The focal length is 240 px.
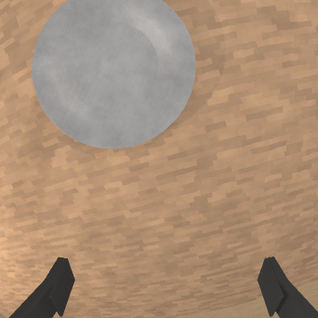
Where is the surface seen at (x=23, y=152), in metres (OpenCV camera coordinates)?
(-0.252, -0.015, 0.408)

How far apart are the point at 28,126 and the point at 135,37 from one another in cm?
23.6

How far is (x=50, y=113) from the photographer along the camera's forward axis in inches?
13.99

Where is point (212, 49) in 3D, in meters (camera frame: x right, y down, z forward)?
(0.078, -0.164, 0.333)

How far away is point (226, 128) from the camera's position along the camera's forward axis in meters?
0.38

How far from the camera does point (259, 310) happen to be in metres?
1.91

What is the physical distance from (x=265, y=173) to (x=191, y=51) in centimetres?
24.7

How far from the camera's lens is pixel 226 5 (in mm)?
304

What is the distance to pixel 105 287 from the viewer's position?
556 millimetres

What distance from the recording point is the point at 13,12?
1.002ft

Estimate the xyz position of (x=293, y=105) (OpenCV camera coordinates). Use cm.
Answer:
(22.3, -9.2, 36.0)

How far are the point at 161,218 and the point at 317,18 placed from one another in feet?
1.51

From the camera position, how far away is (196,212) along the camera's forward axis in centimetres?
44.9

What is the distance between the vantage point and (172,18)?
0.976ft

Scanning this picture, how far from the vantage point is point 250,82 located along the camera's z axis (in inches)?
13.79
